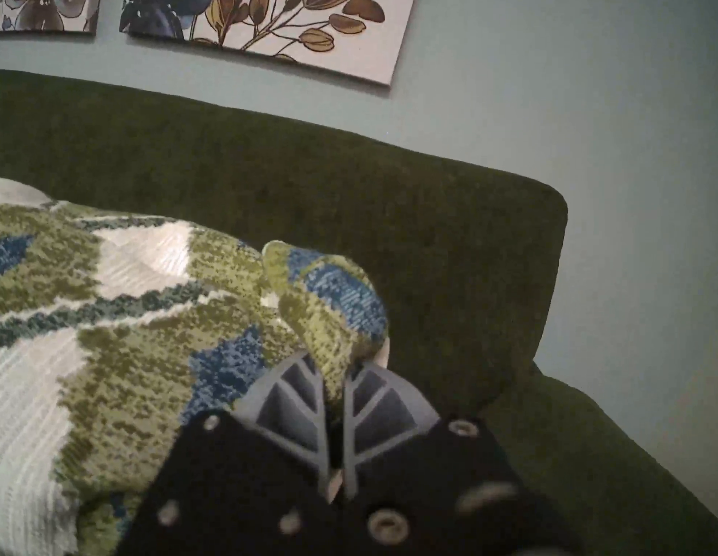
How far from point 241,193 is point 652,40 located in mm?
940

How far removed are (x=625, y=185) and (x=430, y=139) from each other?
490 millimetres

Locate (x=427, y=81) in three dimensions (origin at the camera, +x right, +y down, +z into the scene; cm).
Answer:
(14.7, -40.8, 70.1)

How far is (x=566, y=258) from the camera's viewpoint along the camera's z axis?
0.86 metres

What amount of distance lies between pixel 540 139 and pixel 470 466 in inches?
33.42

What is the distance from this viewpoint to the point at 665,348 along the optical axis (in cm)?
97.5

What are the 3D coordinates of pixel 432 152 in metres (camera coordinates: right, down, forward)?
(0.165, -0.274, 0.764)

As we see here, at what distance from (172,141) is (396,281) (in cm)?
33.7

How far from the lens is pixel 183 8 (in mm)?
617

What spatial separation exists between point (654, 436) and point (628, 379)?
361mm

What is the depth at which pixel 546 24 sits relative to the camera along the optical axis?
0.64 m

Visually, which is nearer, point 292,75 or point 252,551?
point 252,551

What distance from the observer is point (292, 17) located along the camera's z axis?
2.069 ft

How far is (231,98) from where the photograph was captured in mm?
718

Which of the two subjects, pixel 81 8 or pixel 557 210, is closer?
pixel 557 210

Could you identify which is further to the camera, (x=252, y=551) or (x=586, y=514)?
(x=586, y=514)

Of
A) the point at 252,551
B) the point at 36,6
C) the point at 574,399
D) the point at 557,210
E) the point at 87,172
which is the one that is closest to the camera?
the point at 252,551

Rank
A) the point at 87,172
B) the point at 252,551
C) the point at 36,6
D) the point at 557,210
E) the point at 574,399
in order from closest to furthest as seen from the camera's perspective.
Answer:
the point at 252,551 → the point at 574,399 → the point at 87,172 → the point at 557,210 → the point at 36,6

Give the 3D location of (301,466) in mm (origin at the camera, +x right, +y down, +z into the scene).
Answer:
(-12, 39, 71)

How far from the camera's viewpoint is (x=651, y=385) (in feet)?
3.40

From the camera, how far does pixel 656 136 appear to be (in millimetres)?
727

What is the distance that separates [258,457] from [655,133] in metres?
1.04

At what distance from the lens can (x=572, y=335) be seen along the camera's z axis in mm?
958
